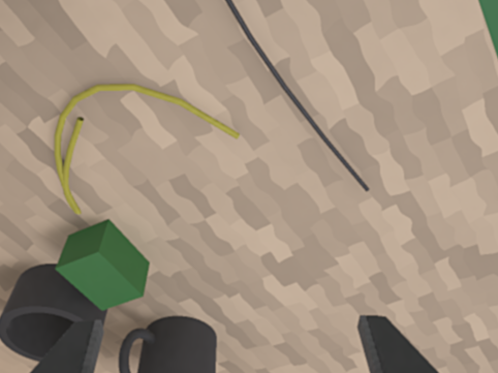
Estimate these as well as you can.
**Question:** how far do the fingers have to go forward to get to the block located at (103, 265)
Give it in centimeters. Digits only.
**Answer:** 19.1

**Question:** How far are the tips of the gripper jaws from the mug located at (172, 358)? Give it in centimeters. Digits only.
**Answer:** 36.3

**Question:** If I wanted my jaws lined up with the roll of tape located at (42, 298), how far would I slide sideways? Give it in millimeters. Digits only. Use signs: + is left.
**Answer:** +165

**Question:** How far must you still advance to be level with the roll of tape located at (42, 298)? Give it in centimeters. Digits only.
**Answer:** 19.4

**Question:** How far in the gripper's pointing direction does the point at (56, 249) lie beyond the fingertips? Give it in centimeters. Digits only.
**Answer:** 23.2

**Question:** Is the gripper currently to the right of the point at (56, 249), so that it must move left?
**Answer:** Yes.

